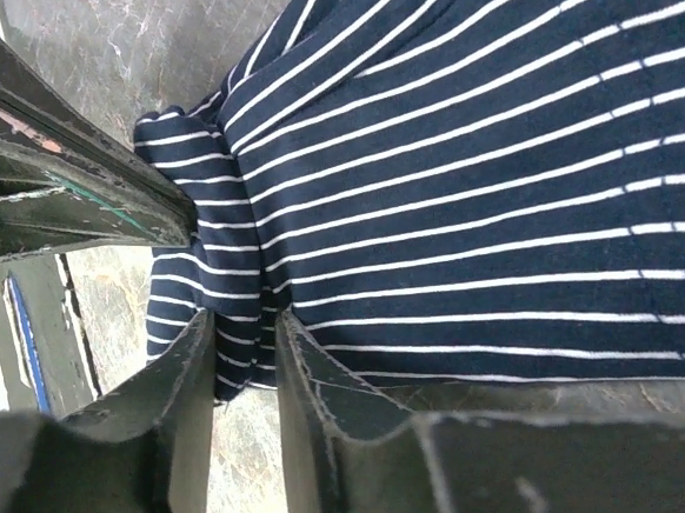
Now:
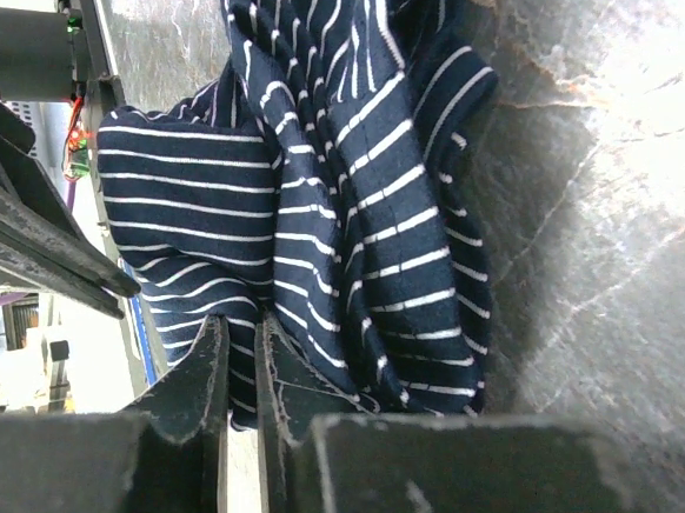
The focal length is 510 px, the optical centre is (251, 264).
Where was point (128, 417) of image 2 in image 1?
on the gripper
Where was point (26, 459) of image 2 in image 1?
on the gripper
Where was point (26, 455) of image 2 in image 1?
on the gripper
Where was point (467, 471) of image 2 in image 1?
on the gripper
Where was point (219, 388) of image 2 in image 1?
on the gripper
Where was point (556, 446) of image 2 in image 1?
on the gripper
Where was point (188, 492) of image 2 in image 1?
on the gripper
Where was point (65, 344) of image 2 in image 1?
out of view
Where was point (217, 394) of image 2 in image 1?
on the gripper
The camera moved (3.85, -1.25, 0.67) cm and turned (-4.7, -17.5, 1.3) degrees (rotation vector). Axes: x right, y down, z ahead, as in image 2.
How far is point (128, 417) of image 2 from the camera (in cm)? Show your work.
Same point in image 1: it moves with the camera, so can't triangulate
Depth by eye: about 3.8 cm
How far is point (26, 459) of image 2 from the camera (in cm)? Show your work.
Same point in image 1: it moves with the camera, so can't triangulate
Depth by eye: about 3.2 cm
